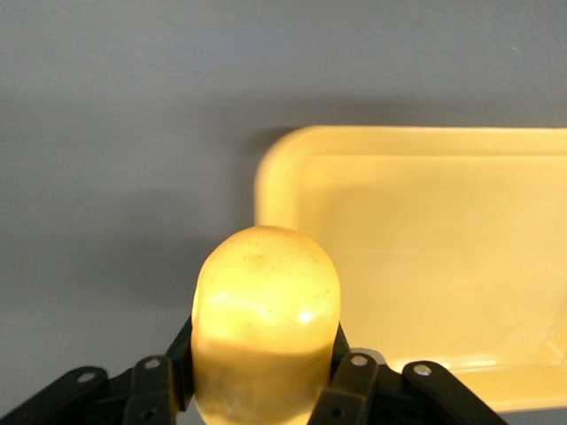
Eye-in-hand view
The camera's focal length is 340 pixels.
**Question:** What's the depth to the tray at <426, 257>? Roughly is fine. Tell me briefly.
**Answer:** Roughly 258 millimeters from the viewpoint.

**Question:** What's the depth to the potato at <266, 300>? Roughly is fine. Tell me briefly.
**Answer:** Roughly 111 millimeters from the viewpoint.

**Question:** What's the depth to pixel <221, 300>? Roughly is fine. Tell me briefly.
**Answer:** Roughly 116 millimeters from the viewpoint.

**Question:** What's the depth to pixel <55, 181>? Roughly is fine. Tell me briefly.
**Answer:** Roughly 213 millimeters from the viewpoint.

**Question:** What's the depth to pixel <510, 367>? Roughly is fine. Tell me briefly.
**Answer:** Roughly 311 millimeters from the viewpoint.

